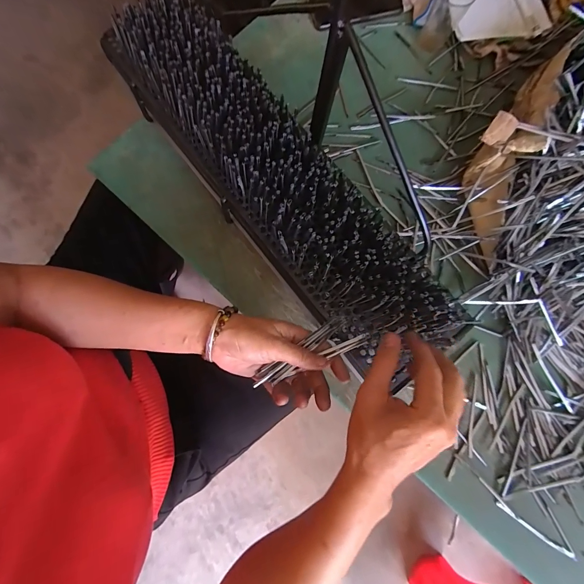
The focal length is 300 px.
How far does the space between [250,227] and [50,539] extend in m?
0.32

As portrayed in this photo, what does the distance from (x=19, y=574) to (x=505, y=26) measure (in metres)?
0.88

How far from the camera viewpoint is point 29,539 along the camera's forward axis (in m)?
0.19

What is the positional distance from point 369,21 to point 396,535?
1.33 metres

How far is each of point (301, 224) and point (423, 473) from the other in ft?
1.20

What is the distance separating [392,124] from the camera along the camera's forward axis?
50.0cm

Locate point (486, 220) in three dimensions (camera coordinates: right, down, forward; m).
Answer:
(0.278, -0.106, 0.451)

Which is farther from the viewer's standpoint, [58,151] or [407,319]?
[58,151]

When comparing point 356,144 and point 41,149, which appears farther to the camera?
point 41,149

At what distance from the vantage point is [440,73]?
1.720ft

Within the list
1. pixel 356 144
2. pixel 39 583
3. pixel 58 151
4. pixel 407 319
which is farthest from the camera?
pixel 58 151

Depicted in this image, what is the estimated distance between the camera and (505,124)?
38.2 centimetres

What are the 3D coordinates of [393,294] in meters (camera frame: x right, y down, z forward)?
(0.107, 0.000, 0.333)

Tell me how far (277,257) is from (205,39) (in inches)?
11.58

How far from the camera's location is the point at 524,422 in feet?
1.46

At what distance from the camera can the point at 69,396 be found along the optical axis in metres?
0.26

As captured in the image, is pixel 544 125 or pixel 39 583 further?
pixel 544 125

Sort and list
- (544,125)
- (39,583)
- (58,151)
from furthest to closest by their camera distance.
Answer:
1. (58,151)
2. (544,125)
3. (39,583)

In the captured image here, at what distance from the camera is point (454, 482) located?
16.88 inches

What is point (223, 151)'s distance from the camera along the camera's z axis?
345 millimetres

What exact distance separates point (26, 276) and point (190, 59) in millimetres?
316

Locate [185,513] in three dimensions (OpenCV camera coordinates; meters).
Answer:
(-0.330, 0.667, 0.958)

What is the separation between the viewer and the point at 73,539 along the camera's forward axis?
0.20 metres
